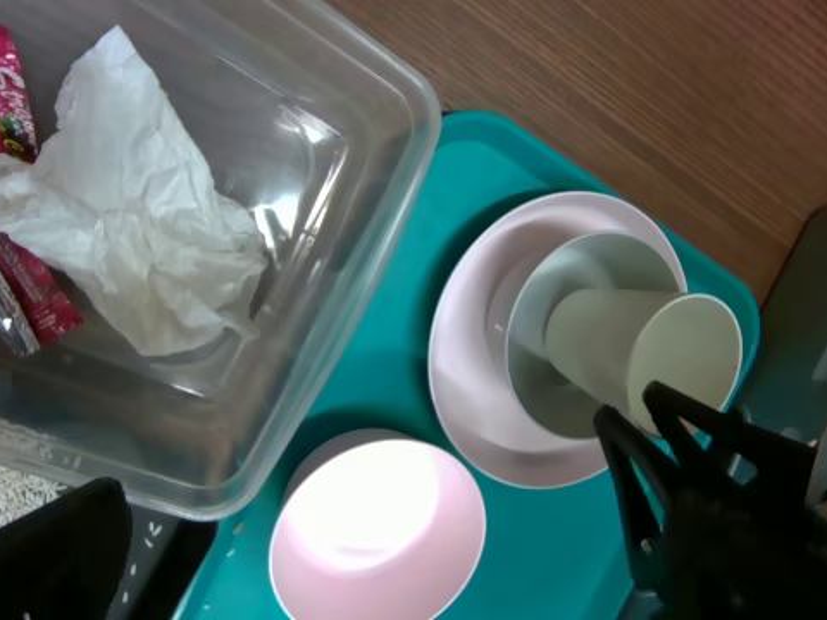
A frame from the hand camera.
Q1. To grab the white tissue at (116, 209), do I steer left or right?
A1. left

Q2. How far is the pink plate at (526, 457) displaced sideways from the gripper fingers? Use inches.
A2. right: 3.2 in

Q3. What move do the gripper fingers need, in their own frame, to reach the small white bowl at (381, 524)? Use inches.
A3. left: 0.4 in, down: 7.6 in and forward: 7.0 in

Q4. If the end effector travels 4 in straight along where it's pointed, does it stop short of the pink plate at (526, 457)? Reply YES or NO.
A4. YES

